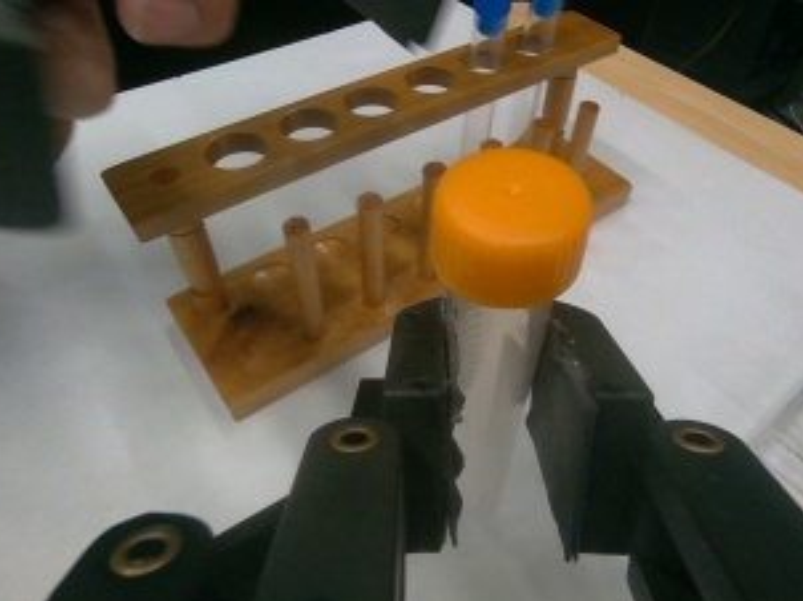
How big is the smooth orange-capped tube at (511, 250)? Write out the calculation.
Actual span: about 1.8 cm
Endpoints: (511, 150), (511, 307)
Span in the image = 307 - 150 = 157 px
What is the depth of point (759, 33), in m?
1.33
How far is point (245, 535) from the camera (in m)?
0.07
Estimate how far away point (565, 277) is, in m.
0.06
